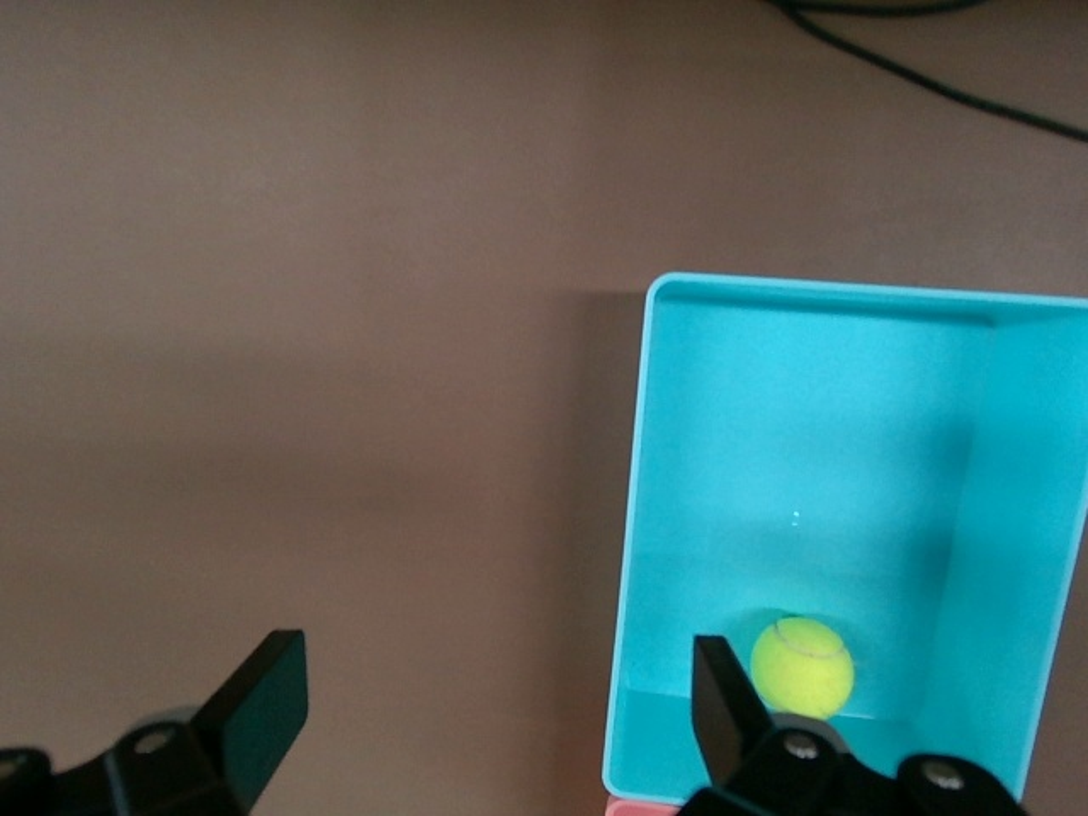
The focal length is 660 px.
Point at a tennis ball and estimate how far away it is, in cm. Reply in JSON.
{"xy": [803, 667], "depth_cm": 42.6}
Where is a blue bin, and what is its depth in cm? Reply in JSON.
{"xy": [862, 454], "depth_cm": 44.7}
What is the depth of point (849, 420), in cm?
44.4
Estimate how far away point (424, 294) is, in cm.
46.3
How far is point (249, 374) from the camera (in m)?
0.487
